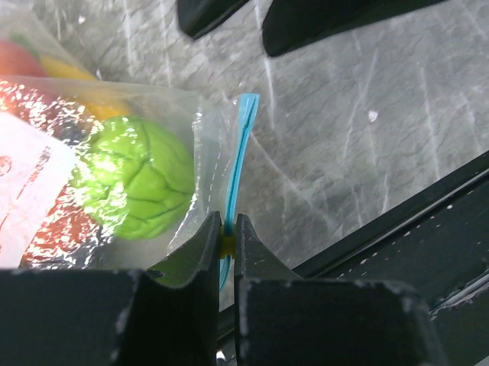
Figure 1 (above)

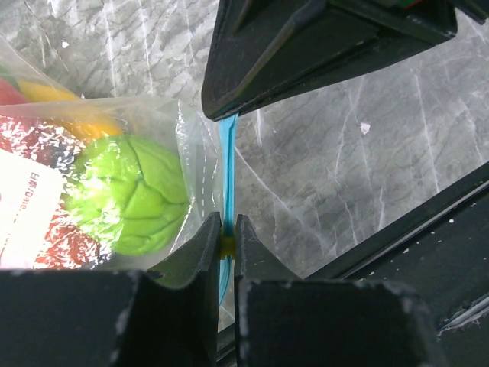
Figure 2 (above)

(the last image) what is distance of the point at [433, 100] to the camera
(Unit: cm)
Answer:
It's roughly 22.9 cm from the lens.
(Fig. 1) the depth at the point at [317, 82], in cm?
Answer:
23.9 cm.
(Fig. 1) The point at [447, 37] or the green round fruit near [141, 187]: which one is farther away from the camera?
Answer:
That would be the point at [447, 37].
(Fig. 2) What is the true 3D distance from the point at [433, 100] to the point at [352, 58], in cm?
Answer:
Best guess: 18.8 cm.
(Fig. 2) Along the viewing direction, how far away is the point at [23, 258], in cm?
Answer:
The depth is 13.6 cm.
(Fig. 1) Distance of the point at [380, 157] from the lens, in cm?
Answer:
That's 23.9 cm.
